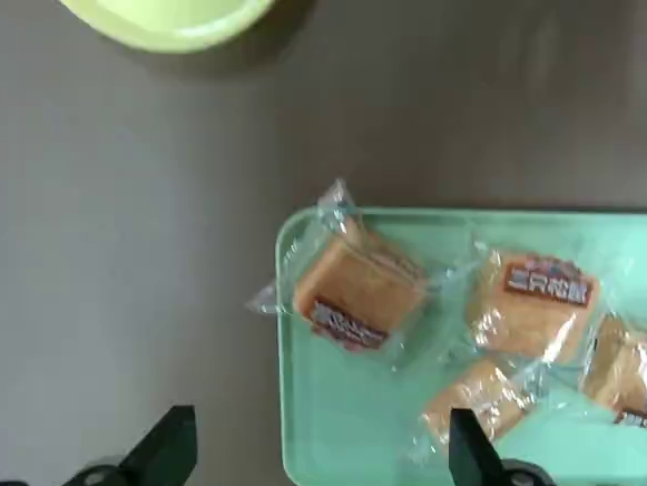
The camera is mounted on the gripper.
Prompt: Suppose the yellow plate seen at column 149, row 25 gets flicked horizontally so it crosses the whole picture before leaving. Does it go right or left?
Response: right

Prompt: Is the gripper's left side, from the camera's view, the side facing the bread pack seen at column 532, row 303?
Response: no

